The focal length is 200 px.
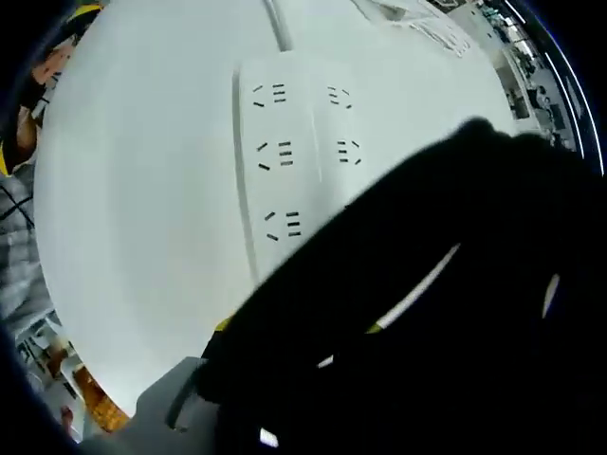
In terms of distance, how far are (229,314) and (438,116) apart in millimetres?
344

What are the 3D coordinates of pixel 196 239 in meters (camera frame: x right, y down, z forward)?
(-0.083, 0.010, 0.144)

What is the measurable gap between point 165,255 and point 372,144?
0.692ft

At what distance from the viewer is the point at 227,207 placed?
0.148m

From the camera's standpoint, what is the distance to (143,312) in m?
0.135

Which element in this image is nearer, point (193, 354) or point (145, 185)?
point (145, 185)

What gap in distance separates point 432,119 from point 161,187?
31.1 centimetres

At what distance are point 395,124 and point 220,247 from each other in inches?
8.24

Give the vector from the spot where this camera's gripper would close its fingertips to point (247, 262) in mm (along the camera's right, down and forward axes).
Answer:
(-56, -27, 30)

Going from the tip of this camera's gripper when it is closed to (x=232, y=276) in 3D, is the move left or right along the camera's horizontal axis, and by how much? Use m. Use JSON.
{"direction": "left", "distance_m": 0.068}

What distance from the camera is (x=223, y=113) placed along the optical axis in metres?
0.135

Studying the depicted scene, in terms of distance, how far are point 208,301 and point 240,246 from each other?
5.9 centimetres

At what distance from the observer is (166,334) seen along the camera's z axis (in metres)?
0.143

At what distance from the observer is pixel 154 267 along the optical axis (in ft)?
0.444

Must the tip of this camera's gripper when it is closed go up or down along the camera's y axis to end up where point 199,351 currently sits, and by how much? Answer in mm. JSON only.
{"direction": "down", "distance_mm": 70}

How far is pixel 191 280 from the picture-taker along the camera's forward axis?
146 millimetres

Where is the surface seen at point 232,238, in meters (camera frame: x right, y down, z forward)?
(-0.054, 0.009, 0.152)

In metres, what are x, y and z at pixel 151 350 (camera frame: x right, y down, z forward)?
(-0.162, 0.132, 0.139)

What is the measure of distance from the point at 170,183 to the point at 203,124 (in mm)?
54

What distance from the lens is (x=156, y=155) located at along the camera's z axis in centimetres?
12.5

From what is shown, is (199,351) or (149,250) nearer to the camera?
(149,250)

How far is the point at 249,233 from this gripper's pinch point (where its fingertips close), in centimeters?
7.7

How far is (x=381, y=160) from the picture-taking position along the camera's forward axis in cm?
17.8

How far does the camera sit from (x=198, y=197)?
140mm
